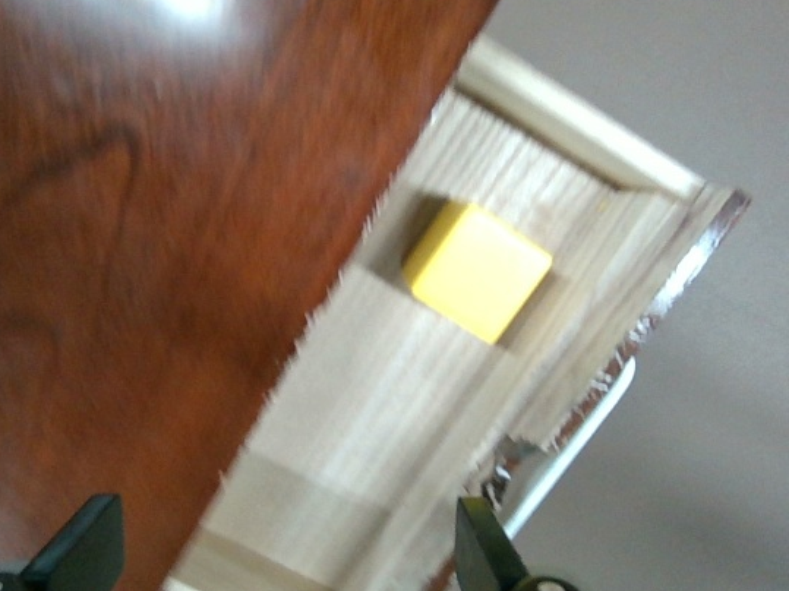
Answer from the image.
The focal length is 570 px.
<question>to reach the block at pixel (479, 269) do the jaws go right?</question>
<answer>Yes.</answer>
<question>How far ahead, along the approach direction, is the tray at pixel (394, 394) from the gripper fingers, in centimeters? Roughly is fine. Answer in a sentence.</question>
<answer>For the fingertips to be even with the tray at pixel (394, 394), the arm must advance 17 cm.</answer>
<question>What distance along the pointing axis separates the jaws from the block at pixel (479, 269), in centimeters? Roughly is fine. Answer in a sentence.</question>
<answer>Looking down the gripper's axis, the fingertips are behind the block at pixel (479, 269) by 10 cm.</answer>
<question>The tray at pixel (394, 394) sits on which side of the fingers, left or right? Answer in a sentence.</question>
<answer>To bring the tool in line with the tray at pixel (394, 394), nudge it right.</answer>
